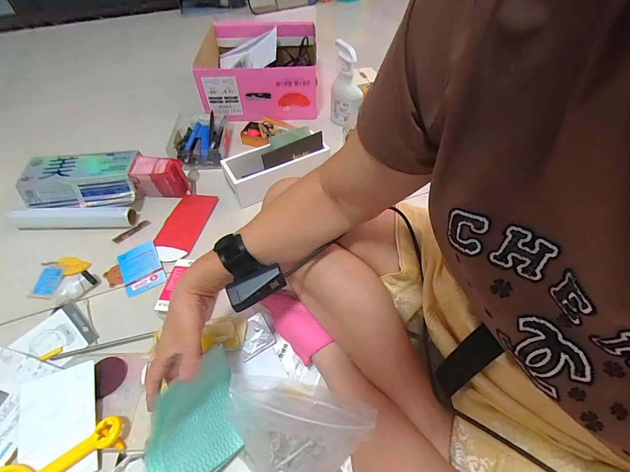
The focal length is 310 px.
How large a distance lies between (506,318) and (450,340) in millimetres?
170

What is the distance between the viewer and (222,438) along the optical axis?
0.406 meters

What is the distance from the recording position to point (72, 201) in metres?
0.681

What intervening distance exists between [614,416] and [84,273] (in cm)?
71.7

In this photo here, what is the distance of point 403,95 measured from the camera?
22.0 centimetres

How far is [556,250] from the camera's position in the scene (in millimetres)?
197

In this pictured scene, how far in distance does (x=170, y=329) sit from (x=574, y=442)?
427mm

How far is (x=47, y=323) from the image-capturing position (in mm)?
546

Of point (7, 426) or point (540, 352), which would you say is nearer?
point (540, 352)

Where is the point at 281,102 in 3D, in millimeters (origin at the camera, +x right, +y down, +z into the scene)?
(-95, -376, 880)

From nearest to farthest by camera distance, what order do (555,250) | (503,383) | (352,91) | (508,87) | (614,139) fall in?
(614,139) < (508,87) < (555,250) < (503,383) < (352,91)

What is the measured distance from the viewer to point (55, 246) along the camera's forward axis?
2.118 feet

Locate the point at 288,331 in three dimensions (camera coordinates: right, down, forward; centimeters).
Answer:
(-3.9, 14.4, 47.1)

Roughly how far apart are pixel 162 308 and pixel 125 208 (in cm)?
28.0

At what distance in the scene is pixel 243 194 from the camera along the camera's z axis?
0.690 meters

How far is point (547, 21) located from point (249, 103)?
2.743 feet

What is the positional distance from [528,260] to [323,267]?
24.3 centimetres

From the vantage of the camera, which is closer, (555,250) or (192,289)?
(555,250)

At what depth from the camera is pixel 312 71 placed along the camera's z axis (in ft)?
2.659

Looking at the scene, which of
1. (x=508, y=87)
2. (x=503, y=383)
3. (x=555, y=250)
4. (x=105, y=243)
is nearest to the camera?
(x=508, y=87)

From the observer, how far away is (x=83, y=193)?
0.679 metres

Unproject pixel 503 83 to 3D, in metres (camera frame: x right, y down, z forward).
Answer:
(0.105, -0.085, 0.174)

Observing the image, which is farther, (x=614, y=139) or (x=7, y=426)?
(x=7, y=426)
